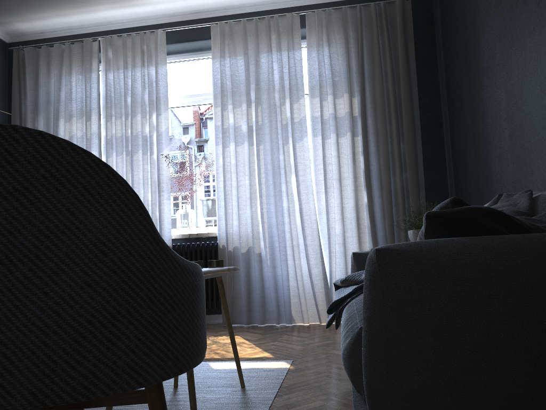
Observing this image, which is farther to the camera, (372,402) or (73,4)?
(73,4)

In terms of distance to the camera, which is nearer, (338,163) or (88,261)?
(88,261)

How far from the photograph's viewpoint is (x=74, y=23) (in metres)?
4.74

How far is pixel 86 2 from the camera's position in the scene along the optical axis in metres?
4.37

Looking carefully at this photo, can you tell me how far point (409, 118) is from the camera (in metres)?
4.04

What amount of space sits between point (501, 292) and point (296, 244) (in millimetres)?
3263

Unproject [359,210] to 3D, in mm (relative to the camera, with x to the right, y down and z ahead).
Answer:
(736, -17, 4042)

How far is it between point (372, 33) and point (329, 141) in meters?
1.04

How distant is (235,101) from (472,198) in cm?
218

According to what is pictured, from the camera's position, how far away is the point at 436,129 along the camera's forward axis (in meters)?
4.21

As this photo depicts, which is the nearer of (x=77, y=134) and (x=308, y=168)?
(x=308, y=168)

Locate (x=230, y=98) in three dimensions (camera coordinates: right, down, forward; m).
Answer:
(-0.39, -1.05, 4.35)

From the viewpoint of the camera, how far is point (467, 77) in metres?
3.36

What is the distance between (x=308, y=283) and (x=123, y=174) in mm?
1997

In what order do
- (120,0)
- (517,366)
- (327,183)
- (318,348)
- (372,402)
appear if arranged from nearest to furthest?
(517,366) < (372,402) < (318,348) < (327,183) < (120,0)

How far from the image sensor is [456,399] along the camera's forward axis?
810 mm

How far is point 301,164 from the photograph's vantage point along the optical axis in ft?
13.6

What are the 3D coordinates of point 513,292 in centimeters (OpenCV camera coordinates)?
(41, 13, 80)

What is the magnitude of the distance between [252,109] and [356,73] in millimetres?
982

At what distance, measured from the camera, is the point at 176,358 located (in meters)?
0.92

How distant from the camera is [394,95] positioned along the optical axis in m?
4.07

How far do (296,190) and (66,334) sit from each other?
346cm

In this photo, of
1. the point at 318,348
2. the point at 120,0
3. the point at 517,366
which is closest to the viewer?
the point at 517,366
